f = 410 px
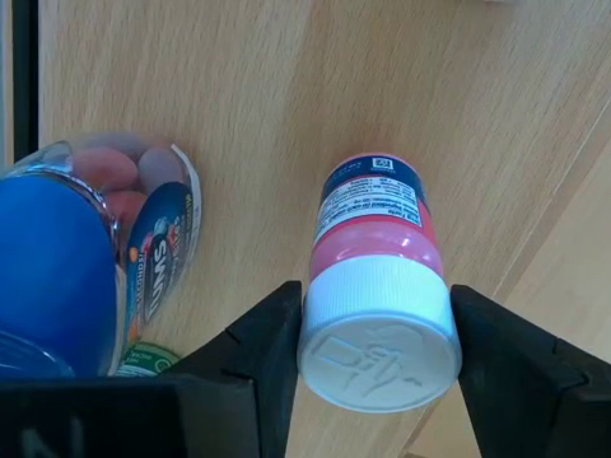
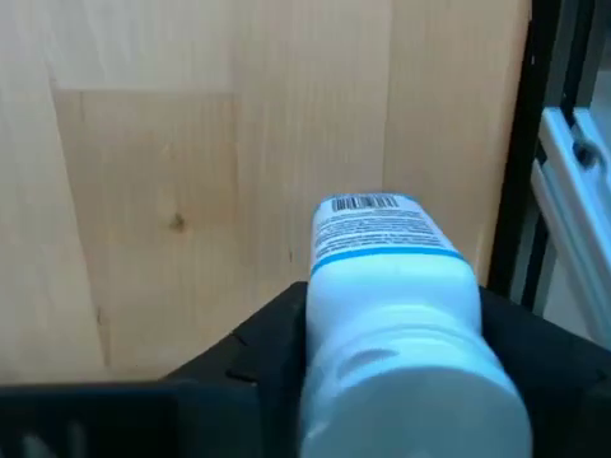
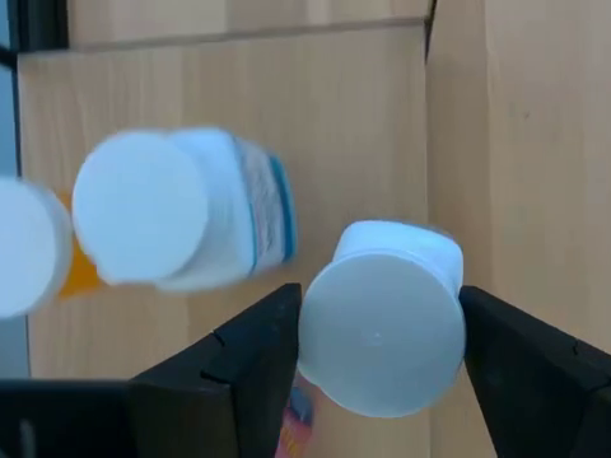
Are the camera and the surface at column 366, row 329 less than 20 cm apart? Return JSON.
{"estimate": true}

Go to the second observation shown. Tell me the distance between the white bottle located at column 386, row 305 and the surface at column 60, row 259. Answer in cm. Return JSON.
{"estimate_cm": 10.5}

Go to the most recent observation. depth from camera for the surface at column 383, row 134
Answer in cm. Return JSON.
{"estimate_cm": 18.0}

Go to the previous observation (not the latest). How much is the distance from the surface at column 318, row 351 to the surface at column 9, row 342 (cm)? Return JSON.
{"estimate_cm": 11.4}

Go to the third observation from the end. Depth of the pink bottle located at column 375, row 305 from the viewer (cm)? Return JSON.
{"estimate_cm": 8.4}

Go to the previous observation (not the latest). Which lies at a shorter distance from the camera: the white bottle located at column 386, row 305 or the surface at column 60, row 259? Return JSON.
{"estimate": "white bottle located at column 386, row 305"}

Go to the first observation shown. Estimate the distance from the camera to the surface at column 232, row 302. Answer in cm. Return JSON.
{"estimate_cm": 18.8}

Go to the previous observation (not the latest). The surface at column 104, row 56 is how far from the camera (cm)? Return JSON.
{"estimate_cm": 11.4}

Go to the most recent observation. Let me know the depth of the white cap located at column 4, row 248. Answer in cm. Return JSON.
{"estimate_cm": 14.2}

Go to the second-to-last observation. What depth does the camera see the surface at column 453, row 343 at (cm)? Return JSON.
{"estimate_cm": 6.1}

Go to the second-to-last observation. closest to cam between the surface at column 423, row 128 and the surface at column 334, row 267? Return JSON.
{"estimate": "surface at column 334, row 267"}

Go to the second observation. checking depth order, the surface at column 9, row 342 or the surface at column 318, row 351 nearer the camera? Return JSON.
{"estimate": "surface at column 318, row 351"}

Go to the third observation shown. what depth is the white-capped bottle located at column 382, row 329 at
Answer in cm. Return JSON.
{"estimate_cm": 9.4}

